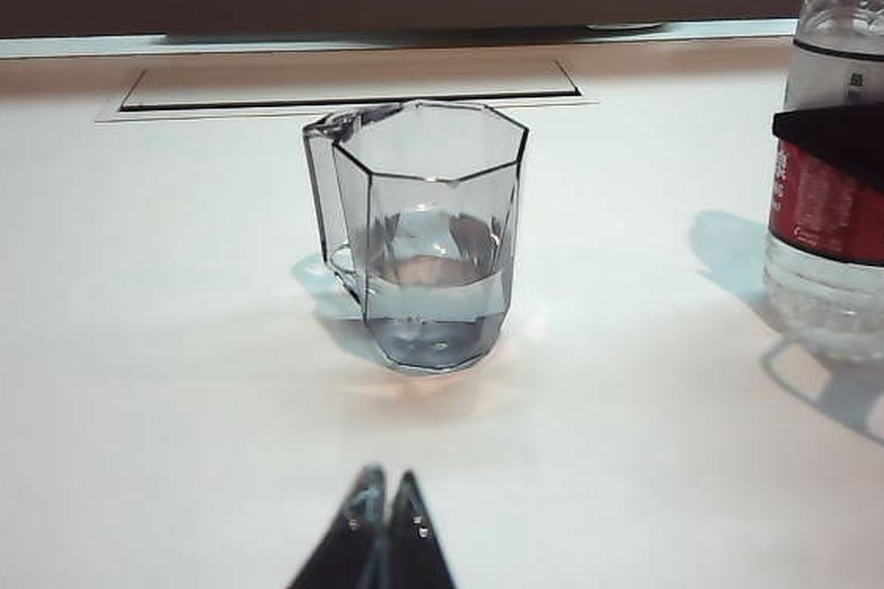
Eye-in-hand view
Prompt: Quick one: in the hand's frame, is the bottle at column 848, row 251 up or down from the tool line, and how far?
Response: 3.5 in down

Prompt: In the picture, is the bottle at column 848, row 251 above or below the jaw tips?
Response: Above

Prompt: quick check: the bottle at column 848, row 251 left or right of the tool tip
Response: Right

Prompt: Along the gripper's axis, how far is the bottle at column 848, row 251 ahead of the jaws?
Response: Around 8.0 in

